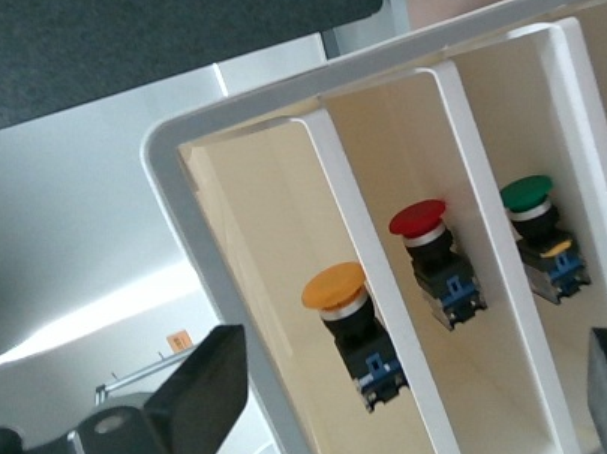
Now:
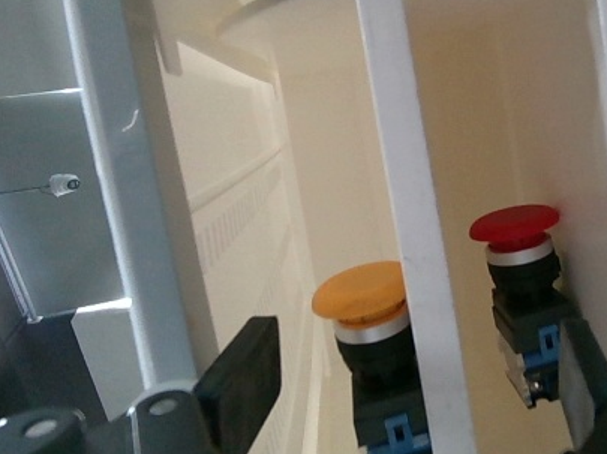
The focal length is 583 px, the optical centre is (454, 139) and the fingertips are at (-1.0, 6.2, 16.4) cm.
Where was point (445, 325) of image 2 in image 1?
[393, 295]
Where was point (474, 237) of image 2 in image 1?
[393, 232]
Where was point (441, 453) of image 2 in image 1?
[407, 368]
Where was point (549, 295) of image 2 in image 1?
[449, 258]
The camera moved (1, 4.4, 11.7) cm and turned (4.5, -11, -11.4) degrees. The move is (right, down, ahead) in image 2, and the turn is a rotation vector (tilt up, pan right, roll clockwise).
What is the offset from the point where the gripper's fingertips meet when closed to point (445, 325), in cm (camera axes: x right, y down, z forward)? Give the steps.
Same point in image 1: (393, 295)
Lens distortion: small
With the camera's turn undone = (393, 295) rotated by (-4.5, 11, 11.4) degrees = (470, 339)
Disparity in x = 470 - 445 = 25 px
Pixels from centre = 470 - 454 = 16 px
Depth = (focal length × move right - pixels from centre × move ahead) / disparity = (583 × 1 - 16 × 11.7) / 25 = (583 - 187.2) / 25 = 395.8 / 25 = 15.8 cm
Right of the camera = (x - centre x) × depth / focal length = (445 - 454) × 15.8 / 583 = -0.2 cm
Down from the camera = (y - centre y) × depth / focal length = (325 - 139) × 15.8 / 583 = 5.0 cm
Offset = (right, down, depth) - fingertips = (-0.2, 5.0, 15.8) - (-1.0, 6.2, 16.4) = (0.8, -1.2, -0.6) cm
Between the fingers? maybe
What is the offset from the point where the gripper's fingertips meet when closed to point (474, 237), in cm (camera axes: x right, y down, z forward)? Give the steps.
Same point in image 1: (393, 232)
Lens distortion: small
With the camera's turn undone = (393, 232) rotated by (-4.5, 11, 11.4) degrees = (483, 276)
Disparity in y = 276 - 237 = 39 px
Pixels from centre = 276 - 139 = 137 px
Depth = (focal length × move down - pixels from centre × move ahead) / disparity = (583 × 4.4 - 137 × 11.7) / 39 = (2565.2 - 1602.9) / 39 = 962.3 / 39 = 24.7 cm
Right of the camera = (x - centre x) × depth / focal length = (474 - 454) × 24.7 / 583 = 0.8 cm
Down from the camera = (y - centre y) × depth / focal length = (237 - 139) × 24.7 / 583 = 4.2 cm
Offset = (right, down, depth) - fingertips = (0.8, 4.2, 24.7) - (-1.0, 6.2, 16.4) = (1.8, -2.0, 8.3) cm
Between the fingers? no
